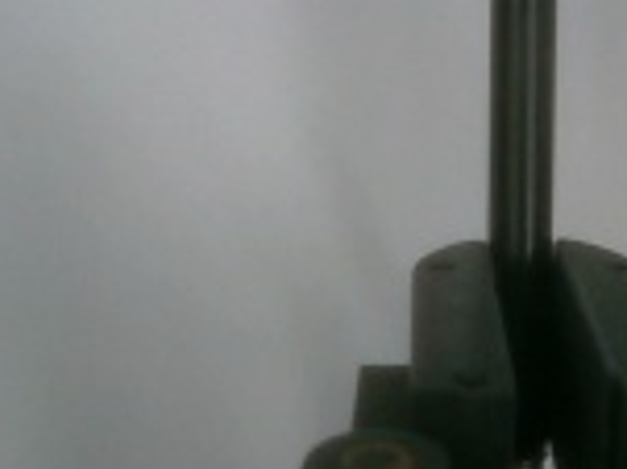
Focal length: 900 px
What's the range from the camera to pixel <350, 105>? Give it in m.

Roughly 0.159 m.

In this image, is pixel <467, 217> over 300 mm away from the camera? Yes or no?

No.

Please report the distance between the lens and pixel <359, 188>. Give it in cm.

Roughly 15.9 cm.

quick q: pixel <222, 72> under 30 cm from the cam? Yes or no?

Yes.

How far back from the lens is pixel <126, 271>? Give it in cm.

Roughly 16.0 cm.

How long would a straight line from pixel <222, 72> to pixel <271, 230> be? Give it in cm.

Roughly 2.9 cm.

